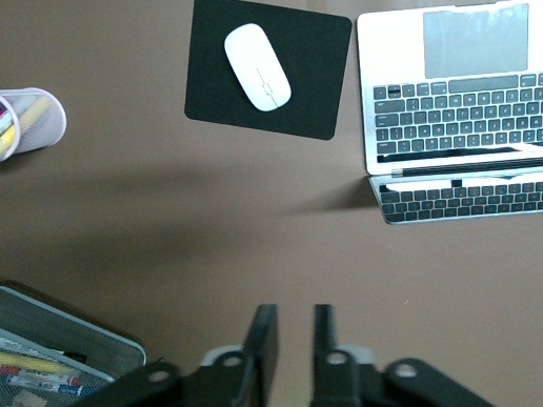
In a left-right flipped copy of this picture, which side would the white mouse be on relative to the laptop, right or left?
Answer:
right
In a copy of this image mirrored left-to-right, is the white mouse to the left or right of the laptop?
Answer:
right
